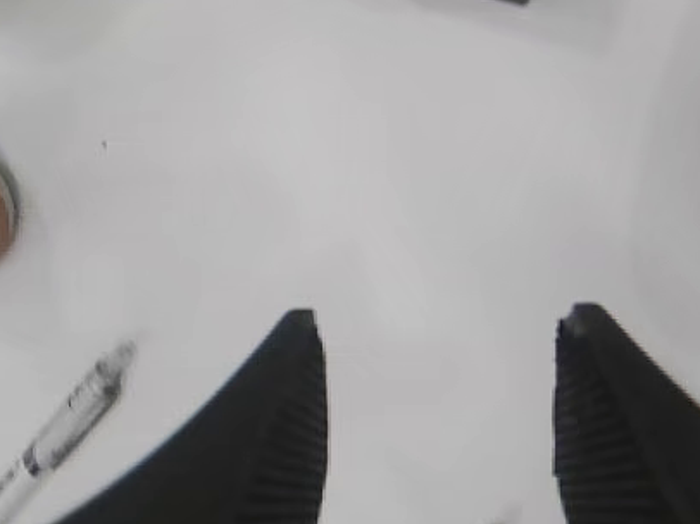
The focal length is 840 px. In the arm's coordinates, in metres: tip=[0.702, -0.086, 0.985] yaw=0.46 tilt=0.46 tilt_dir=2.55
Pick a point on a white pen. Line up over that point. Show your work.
White pen: at (97, 393)
Going straight down, the gripper lands at: (548, 206)
Gap right in the picture ≈ -0.175 m
Gap up in the picture ≈ -0.075 m
Picture right, in the arm's axes = (cos(yaw), sin(yaw)) = (cos(0.46), sin(0.46)) = (0.896, 0.444)
Picture up, in the arm's axes = (-sin(yaw), cos(yaw)) = (-0.444, 0.896)
Move = gap right · picture right + gap up · picture up = -0.175 · (0.896, 0.444) + (-0.075) · (-0.444, 0.896) = (-0.123, -0.145) m
New position = tip + move = (0.702, -0.086) + (-0.123, -0.145) = (0.579, -0.231) m
Distance to move = √((-0.123)² + (-0.145)²) = 0.190 m
Lined up before the move (within 0.02 m)? 0.190 ≥ 0.02, so no
